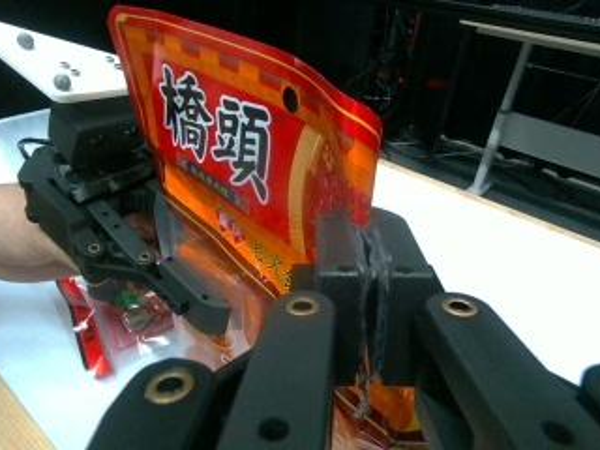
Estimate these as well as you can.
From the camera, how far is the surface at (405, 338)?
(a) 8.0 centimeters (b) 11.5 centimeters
(a)
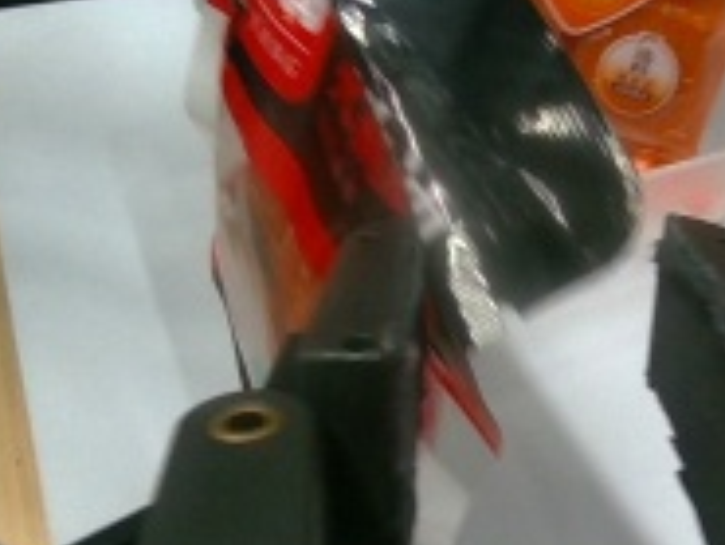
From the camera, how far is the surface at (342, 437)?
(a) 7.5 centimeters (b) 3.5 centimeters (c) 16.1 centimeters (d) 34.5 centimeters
(a)
